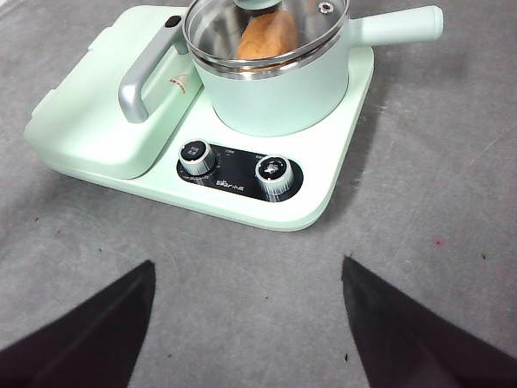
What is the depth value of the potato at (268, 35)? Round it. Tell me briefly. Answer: It's roughly 14 inches from the lens.
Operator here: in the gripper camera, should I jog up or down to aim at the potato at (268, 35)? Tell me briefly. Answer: Move the hand up.
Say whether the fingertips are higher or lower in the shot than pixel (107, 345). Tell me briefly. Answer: The fingertips are higher in the shot.
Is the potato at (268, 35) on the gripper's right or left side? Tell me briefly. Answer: Hmm, right.
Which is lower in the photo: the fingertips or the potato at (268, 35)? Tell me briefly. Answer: In the photo, the fingertips appear lower than the potato at (268, 35).
